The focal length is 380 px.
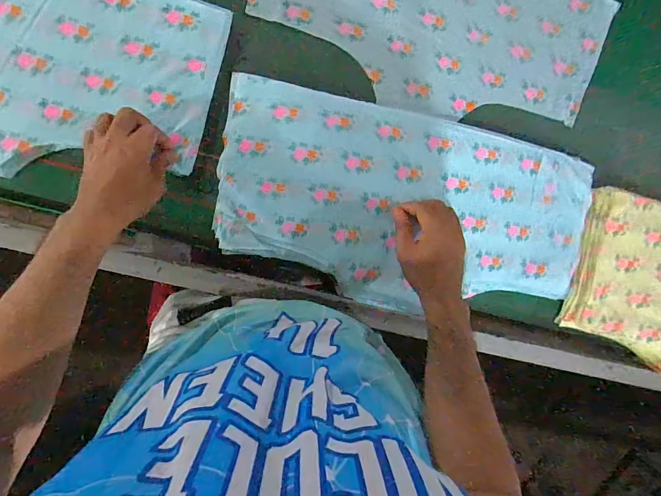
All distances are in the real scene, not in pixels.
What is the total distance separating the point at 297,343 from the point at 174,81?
0.368 metres

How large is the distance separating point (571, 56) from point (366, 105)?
13.77 inches

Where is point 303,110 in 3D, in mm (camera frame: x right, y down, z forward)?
(-37, -184, 504)

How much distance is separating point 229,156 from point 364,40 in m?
0.256

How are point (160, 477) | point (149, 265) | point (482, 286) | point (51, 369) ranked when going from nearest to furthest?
point (160, 477) → point (51, 369) → point (149, 265) → point (482, 286)

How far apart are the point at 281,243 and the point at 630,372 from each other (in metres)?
0.630

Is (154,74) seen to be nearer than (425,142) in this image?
Yes

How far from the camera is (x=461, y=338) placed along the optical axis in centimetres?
47.5

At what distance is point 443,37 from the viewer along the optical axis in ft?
1.837

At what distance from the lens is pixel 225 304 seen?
53.8cm

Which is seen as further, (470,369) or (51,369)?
(470,369)

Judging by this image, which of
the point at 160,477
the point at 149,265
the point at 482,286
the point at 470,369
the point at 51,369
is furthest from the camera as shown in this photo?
the point at 482,286

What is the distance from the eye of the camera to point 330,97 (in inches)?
20.14

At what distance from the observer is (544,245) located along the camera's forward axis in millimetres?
581

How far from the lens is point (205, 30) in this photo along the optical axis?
0.479 m

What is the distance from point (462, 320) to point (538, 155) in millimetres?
287

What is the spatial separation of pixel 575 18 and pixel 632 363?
569mm

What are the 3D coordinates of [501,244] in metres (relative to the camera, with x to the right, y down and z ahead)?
(0.256, -0.006, 0.569)

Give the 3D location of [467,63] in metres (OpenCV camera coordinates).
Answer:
(0.205, -0.277, 0.569)

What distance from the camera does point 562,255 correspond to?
59.0 centimetres

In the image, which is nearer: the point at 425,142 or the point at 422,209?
the point at 422,209

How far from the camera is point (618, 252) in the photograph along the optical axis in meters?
0.597

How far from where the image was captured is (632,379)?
2.147 feet
